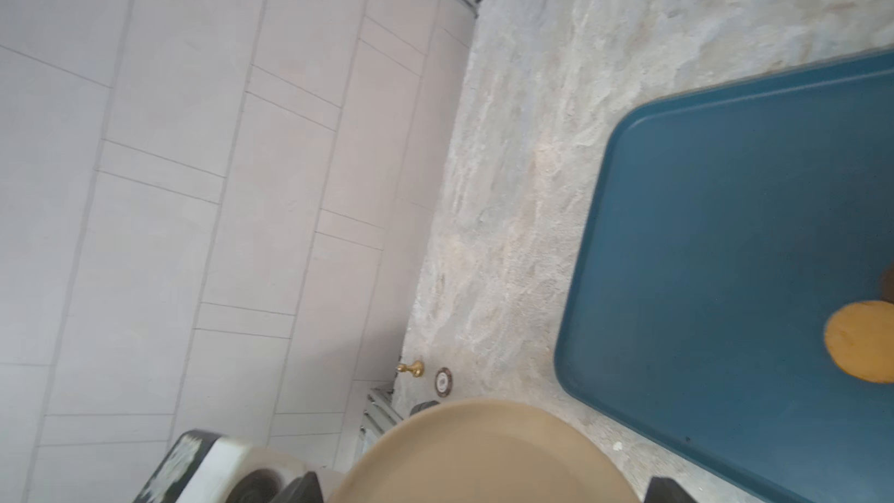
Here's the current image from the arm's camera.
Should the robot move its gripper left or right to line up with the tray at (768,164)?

right

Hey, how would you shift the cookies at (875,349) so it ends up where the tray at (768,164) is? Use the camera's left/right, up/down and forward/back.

left: 0.4 in, up: 4.6 in and forward: 2.5 in

